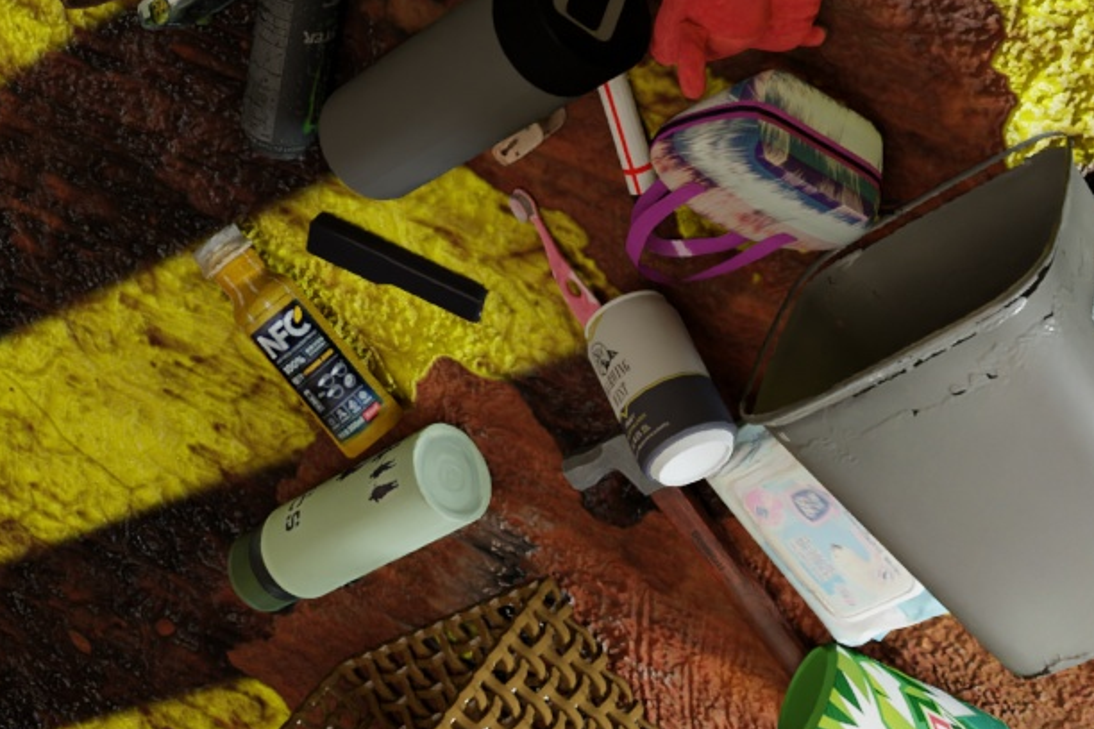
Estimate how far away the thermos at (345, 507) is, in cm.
122.7
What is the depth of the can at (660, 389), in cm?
103.7
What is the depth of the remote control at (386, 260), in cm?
114.4
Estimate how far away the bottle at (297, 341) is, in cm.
118.3
